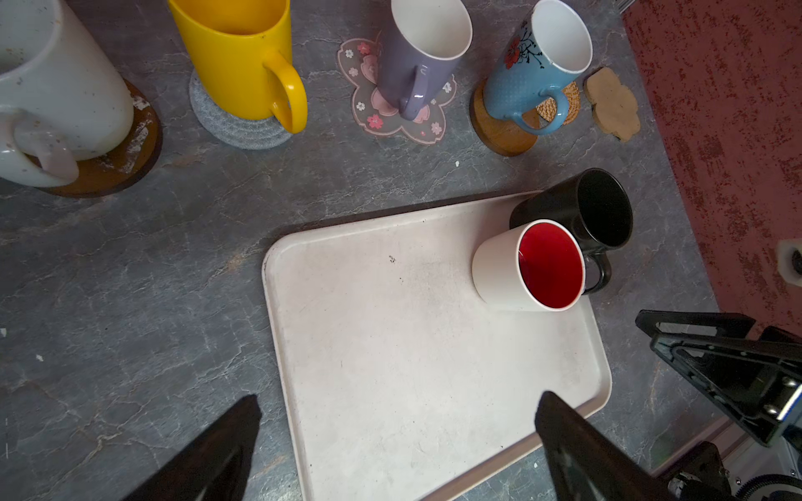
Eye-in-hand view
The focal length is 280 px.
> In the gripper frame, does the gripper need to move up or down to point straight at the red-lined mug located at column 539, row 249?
Shift down.
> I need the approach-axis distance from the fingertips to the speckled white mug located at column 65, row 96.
About 13.3cm.
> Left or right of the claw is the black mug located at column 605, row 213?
From what I can see, right.
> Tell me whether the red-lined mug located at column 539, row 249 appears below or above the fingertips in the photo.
In the photo, the red-lined mug located at column 539, row 249 is above the fingertips.
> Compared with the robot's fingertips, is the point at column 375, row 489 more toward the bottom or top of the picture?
The point at column 375, row 489 is closer to the bottom edge than the robot's fingertips.
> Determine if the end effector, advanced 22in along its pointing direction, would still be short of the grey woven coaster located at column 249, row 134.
no
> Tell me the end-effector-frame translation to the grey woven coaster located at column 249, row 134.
You'd move 14.7cm left, 5.6cm up and 23.5cm forward.
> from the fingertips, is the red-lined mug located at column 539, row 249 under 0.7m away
yes
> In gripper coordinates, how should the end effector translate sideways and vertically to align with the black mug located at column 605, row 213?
Go 23.8cm right and 2.3cm down.
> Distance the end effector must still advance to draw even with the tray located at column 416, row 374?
14.5cm along the approach axis.
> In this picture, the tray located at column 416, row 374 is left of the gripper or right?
I'm going with right.
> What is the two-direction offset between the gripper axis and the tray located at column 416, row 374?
Go 1.9cm right and 15.6cm down.
